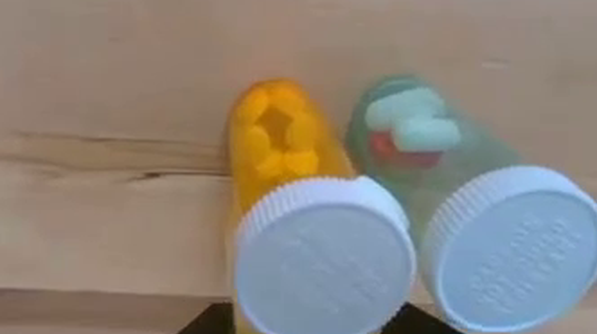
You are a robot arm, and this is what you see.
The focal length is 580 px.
Edge to edge, the white cap located at (513,250) spans 1.0 inches.
As far as I can tell, the white cap located at (513,250) is 3.4 inches from the camera.
